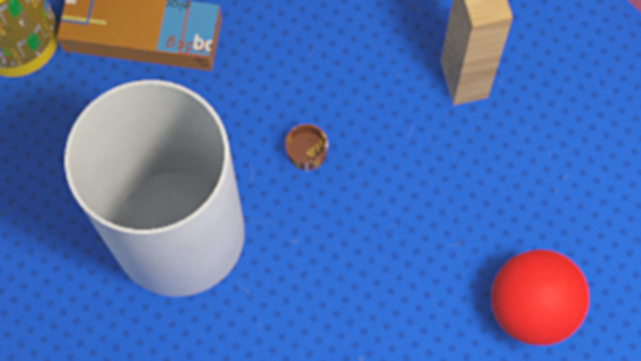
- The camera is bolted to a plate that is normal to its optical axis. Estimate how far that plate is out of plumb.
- 69°.
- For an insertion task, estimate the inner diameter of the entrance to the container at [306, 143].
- 0.03m.
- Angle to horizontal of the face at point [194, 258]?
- 89°.
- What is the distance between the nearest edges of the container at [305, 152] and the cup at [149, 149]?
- 0.05m.
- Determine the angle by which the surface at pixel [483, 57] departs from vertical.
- 0°.
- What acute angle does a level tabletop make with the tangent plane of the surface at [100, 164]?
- 90°.
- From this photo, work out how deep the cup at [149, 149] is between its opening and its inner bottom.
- 0.15m.
